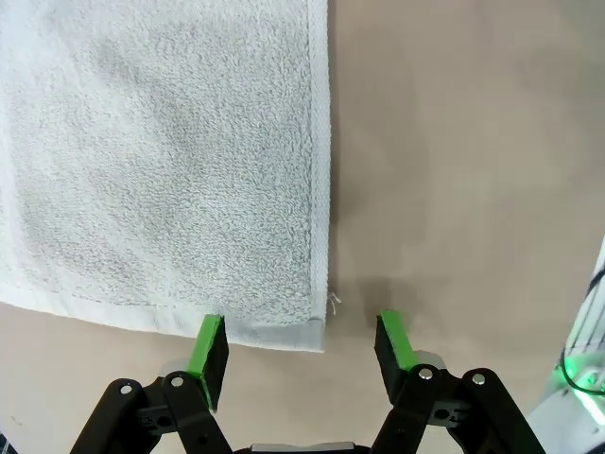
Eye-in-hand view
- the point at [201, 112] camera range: 12.5 centimeters
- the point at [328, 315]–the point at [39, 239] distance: 16.4 centimeters
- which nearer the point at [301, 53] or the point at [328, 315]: The point at [301, 53]
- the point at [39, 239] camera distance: 15.4 centimeters
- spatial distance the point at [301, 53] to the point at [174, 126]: 5.8 centimeters
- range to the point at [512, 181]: 12.4 centimeters
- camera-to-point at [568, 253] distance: 13.3 centimeters
